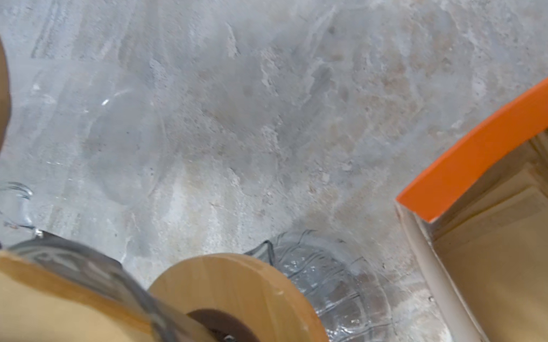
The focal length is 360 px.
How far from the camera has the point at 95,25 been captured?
376mm

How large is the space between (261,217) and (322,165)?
5.8 cm

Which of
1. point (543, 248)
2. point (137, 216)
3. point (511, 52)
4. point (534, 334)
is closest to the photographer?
point (543, 248)

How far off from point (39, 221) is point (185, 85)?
0.223 metres

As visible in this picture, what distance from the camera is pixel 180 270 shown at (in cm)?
15.4

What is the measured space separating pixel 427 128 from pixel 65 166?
338 millimetres

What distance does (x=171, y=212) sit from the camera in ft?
1.016

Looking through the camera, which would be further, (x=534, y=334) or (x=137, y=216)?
(x=137, y=216)

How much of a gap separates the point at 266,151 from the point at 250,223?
0.051 m

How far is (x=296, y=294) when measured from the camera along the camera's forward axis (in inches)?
5.21

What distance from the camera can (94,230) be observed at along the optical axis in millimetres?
358

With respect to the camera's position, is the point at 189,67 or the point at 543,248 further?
the point at 189,67

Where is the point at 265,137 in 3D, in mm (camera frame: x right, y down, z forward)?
(-5, -21, 269)

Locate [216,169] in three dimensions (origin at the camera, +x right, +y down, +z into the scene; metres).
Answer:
(-0.042, 0.001, 0.290)

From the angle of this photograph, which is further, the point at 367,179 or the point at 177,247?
the point at 177,247

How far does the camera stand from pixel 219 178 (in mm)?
287

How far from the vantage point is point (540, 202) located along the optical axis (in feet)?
0.338

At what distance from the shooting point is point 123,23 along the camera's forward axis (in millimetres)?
356

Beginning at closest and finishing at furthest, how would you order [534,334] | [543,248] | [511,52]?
[543,248] → [534,334] → [511,52]

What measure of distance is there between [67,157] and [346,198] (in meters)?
0.287

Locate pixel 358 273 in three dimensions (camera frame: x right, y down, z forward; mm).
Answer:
(50, 58, 206)

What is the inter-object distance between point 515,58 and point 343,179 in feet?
0.376

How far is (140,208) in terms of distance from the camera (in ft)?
1.077
